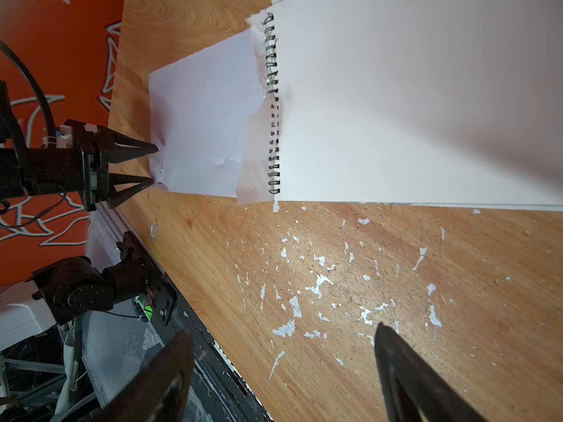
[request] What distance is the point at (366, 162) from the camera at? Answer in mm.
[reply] 215mm
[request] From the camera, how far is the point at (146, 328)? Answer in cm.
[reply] 49.0cm
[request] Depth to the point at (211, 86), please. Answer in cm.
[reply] 32.5cm
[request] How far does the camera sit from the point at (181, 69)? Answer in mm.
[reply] 361mm
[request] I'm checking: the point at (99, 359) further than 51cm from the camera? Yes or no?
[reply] Yes
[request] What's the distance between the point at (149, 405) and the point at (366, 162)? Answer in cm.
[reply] 20.8cm
